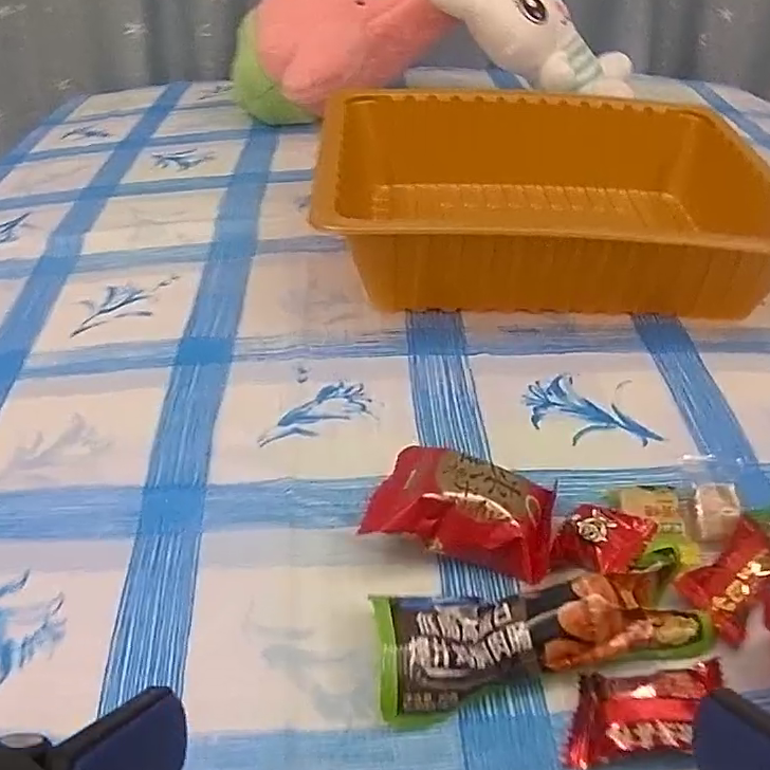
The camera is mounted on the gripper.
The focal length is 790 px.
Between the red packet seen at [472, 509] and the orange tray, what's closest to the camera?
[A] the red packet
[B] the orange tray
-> A
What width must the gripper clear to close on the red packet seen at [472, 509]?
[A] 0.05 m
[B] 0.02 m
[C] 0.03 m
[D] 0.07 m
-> C
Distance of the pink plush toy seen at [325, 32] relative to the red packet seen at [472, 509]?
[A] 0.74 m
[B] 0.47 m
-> B
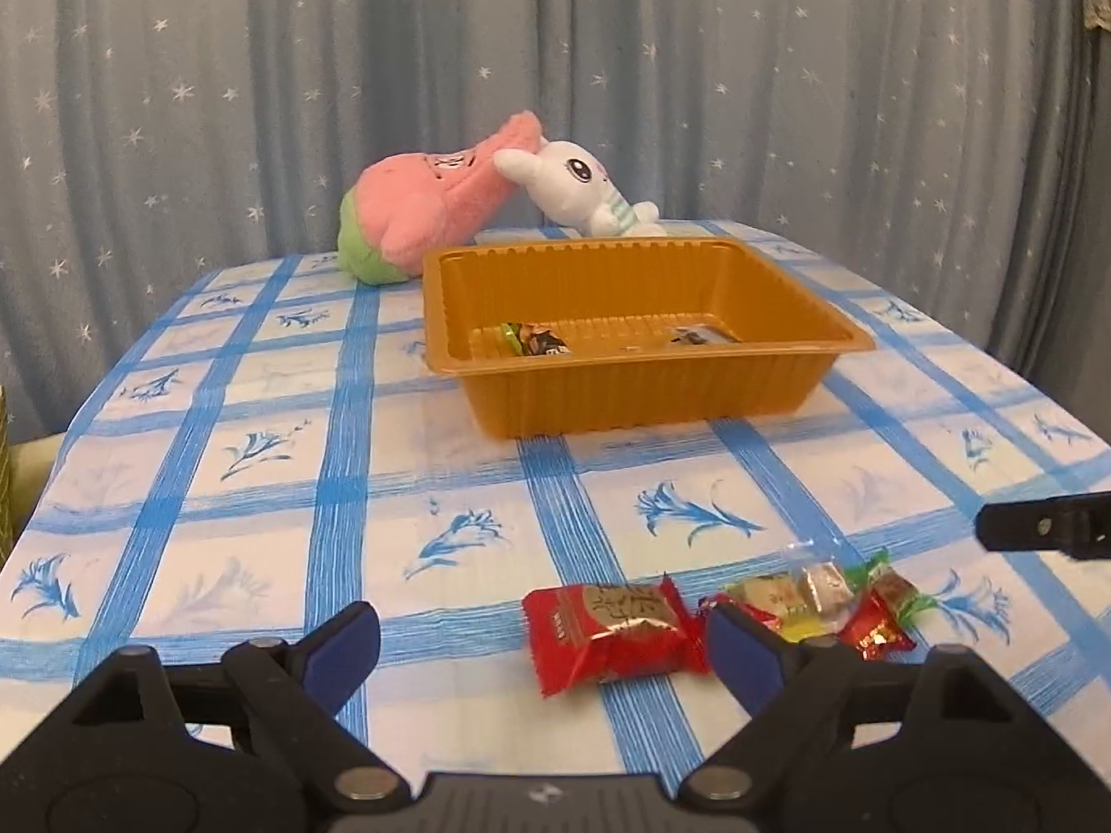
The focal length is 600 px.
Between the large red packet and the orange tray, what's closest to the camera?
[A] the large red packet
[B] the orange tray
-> A
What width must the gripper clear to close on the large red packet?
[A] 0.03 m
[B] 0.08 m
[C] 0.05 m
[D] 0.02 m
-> A
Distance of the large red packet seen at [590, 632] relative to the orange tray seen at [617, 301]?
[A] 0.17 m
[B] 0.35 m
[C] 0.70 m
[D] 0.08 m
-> B
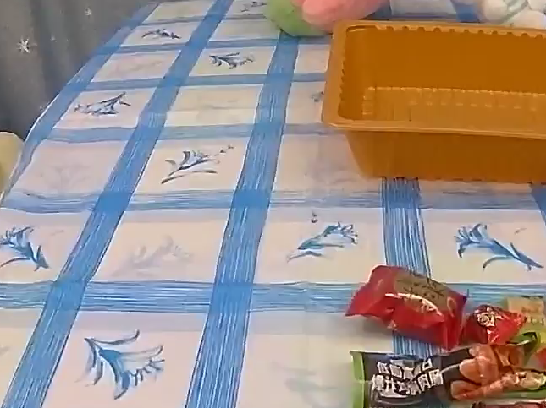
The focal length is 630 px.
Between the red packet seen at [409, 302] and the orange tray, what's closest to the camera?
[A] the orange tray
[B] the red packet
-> B
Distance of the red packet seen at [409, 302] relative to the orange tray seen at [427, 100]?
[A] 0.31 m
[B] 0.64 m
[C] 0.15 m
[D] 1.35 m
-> A
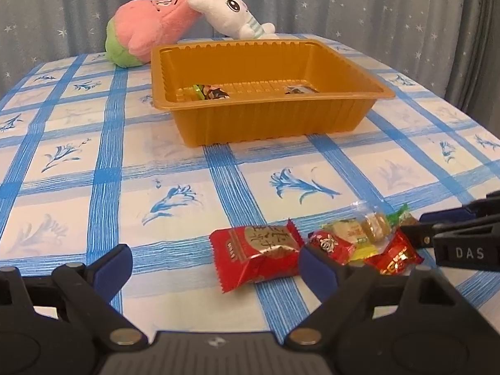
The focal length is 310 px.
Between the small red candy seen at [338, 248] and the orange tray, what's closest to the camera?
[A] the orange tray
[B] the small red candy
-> B
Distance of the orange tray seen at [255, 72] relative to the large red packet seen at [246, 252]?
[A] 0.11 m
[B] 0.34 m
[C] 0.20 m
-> B
